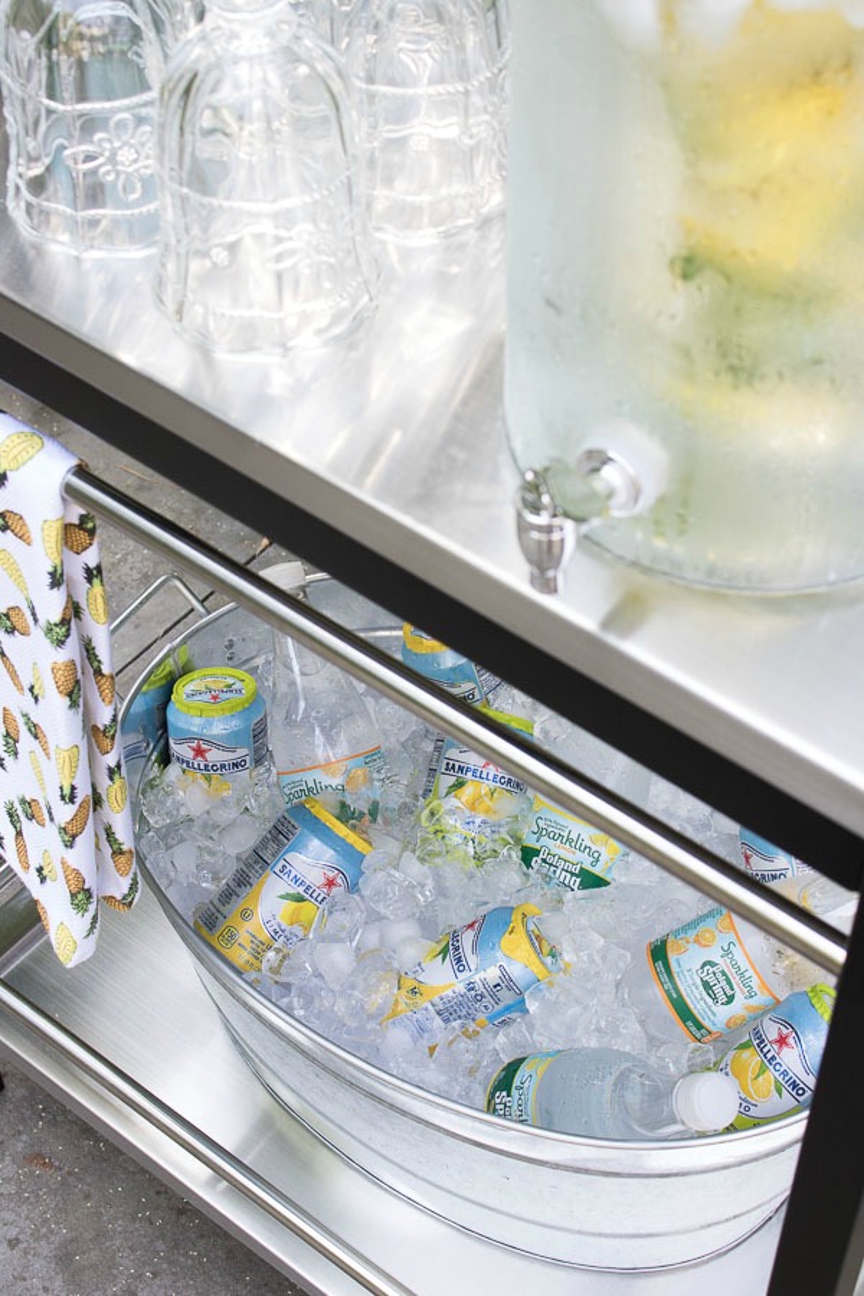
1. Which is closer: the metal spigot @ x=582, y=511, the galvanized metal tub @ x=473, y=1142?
The metal spigot
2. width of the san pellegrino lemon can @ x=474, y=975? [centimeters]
6.6 centimeters
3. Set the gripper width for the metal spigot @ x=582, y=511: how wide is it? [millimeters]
36 millimeters
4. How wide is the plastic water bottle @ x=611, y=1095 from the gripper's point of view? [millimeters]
54 millimeters
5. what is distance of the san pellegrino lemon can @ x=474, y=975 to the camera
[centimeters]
142.0 centimeters
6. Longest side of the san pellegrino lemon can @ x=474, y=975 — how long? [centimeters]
11.0 centimeters
